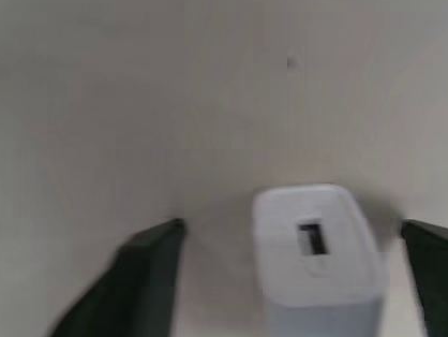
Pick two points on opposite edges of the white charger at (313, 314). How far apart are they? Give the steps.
Actual span ~ 2.3 cm
Endpoints: (264, 319), (382, 308)
Apparent span = sqrt((382 - 264)**2 + (319 - 308)**2) = 119 px
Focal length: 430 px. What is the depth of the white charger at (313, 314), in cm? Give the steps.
Distance = focal length * actual span / apparent span = 430 * 2.3 / 119 = 8.3 cm
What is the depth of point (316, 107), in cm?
8.5
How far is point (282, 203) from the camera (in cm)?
9.5
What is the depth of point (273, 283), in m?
0.083
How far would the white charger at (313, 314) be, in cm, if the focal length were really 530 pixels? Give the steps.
Distance = focal length * actual span / apparent span = 530 * 2.3 / 119 = 10.2 cm
